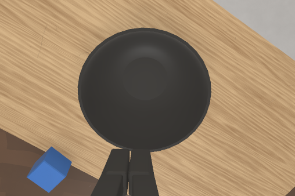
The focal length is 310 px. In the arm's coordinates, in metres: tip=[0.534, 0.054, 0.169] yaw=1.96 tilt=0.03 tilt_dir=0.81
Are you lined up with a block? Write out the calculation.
Block: at (49, 169)
Where the gripper would land: (139, 64)
Offset right in the image ≈ -0.101 m
Offset up in the image ≈ -0.118 m
Image right, in the arm's axes = (cos(yaw), sin(yaw)) = (cos(1.96), sin(1.96)) = (-0.379, 0.925)
Image up, in the arm's axes = (-sin(yaw), cos(yaw)) = (-0.925, -0.379)
Move = offset right * image right + offset up * image up = -0.101 * (-0.379, 0.925) + (-0.118) * (-0.925, -0.379) = (0.147, -0.049) m
Target = tip + move = (0.534, 0.054) + (0.147, -0.049) = (0.681, 0.005) m
Distance to move = sqrt(0.147^2 + (-0.049)^2) = 0.155 m
Lined up (within 0.02 m)? 0.155 >= 0.02, so no
